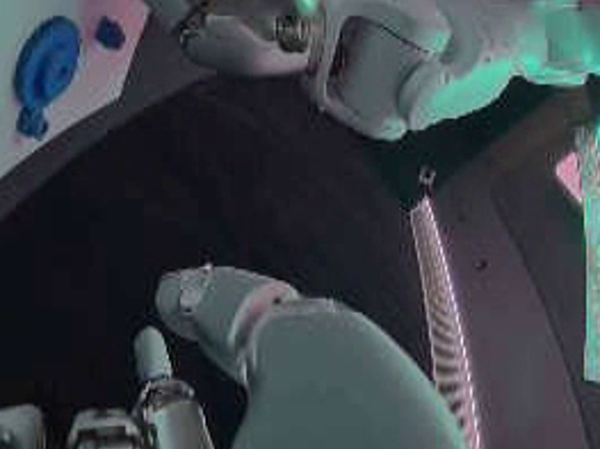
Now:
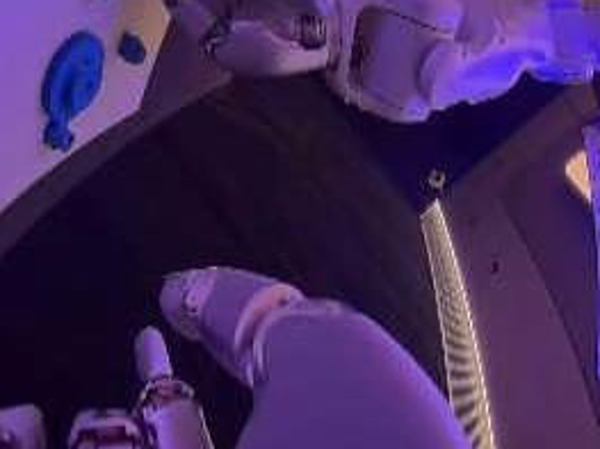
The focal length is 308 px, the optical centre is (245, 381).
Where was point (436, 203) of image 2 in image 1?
[425, 200]
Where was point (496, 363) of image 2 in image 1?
[482, 360]
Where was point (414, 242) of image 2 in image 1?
[402, 240]
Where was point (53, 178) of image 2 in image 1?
[29, 167]
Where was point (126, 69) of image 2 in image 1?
[105, 55]
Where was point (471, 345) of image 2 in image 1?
[456, 339]
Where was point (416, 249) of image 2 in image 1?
[404, 246]
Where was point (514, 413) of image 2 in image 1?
[500, 411]
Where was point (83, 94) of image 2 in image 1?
[58, 81]
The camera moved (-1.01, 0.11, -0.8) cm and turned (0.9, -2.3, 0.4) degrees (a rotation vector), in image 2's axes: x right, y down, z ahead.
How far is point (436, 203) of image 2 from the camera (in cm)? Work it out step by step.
In image 1: (425, 200)
Lens distortion: too large to triangulate
Depth ≈ 228.7 cm
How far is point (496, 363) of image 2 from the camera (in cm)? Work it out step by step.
In image 1: (482, 360)
Lens distortion: too large to triangulate
Depth ≈ 132.6 cm
